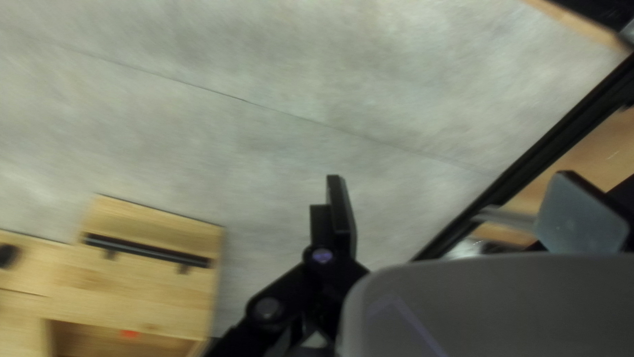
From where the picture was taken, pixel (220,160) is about 400 mm away.
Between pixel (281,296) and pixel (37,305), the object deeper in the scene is pixel (37,305).
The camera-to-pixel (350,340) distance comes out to 70 mm.
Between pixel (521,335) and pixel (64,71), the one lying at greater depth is pixel (64,71).
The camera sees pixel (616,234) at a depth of 115 mm.
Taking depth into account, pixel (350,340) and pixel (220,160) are 353 mm apart.
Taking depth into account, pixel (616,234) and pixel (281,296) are 109 mm apart.
